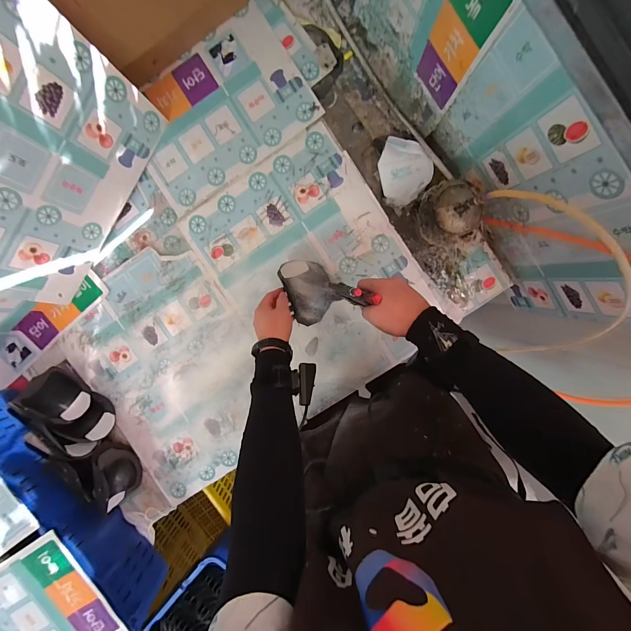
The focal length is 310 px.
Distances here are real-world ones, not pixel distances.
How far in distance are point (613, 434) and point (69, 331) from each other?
3.858 feet

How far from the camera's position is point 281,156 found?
2.199ft

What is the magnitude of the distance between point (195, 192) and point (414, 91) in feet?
1.627

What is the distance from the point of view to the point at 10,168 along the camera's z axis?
19.72 inches

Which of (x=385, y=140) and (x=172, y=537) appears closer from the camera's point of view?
(x=385, y=140)

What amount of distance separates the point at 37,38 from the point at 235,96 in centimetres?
32.5

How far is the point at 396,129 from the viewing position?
65.5 centimetres

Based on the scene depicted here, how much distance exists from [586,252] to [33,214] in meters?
0.934

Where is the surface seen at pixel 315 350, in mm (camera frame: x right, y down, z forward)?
(1, 79, 698)

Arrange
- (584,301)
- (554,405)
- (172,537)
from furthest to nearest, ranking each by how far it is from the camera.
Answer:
(172,537), (584,301), (554,405)

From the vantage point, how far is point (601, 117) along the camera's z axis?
34.8 cm

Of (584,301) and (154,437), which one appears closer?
(584,301)

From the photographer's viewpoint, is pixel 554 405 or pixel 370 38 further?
pixel 370 38

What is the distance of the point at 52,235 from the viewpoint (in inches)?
23.63

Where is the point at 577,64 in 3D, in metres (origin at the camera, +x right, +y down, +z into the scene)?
(0.287, -0.276, 0.337)

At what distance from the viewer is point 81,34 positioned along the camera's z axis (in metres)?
0.490

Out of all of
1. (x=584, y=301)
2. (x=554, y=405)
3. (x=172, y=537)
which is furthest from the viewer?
(x=172, y=537)

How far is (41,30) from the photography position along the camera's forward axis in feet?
1.479

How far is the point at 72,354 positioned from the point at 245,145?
2.043ft

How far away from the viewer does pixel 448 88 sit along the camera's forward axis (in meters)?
0.525

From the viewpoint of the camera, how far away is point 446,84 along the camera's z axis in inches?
20.64

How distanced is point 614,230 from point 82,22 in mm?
847

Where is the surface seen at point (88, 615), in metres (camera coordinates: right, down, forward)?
(-0.447, 0.590, 0.604)
